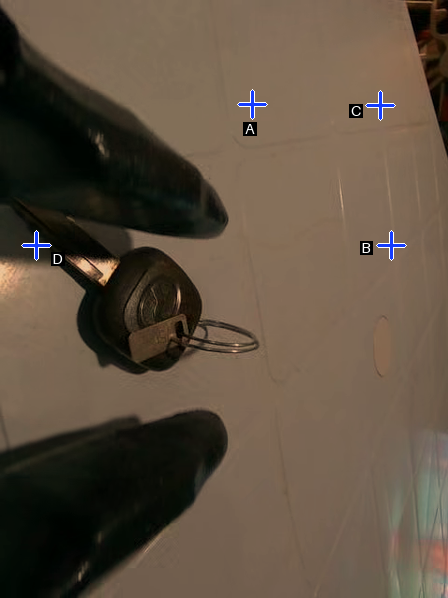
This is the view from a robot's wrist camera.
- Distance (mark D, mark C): 34.3 centimeters.
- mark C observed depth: 33.5 centimeters.
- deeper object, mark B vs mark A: Mark B.
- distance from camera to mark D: 9.6 centimeters.
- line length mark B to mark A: 21.1 centimeters.
